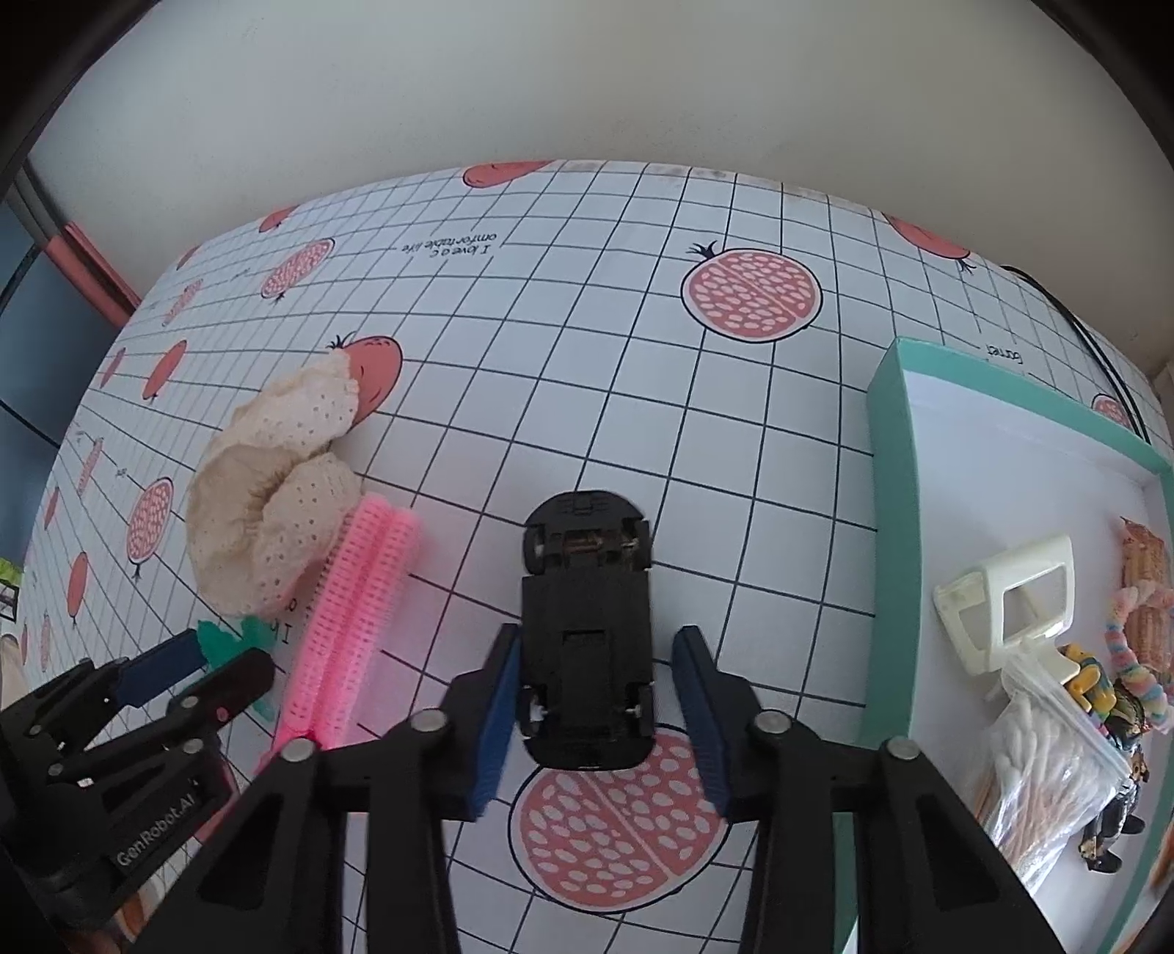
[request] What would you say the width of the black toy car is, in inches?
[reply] 1.3 inches
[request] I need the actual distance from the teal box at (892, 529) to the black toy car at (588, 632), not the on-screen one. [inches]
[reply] 3.8 inches
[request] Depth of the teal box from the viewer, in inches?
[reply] 4.7 inches
